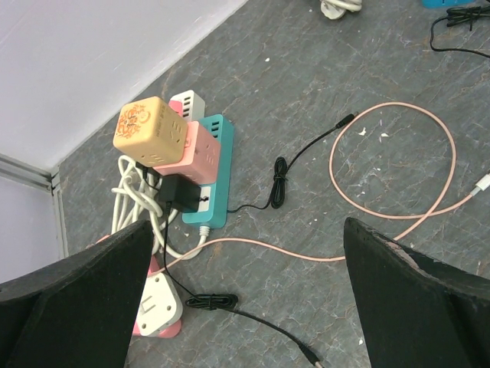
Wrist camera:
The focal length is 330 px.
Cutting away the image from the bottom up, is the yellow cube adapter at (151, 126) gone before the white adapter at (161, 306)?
no

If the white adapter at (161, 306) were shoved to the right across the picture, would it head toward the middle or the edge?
the middle

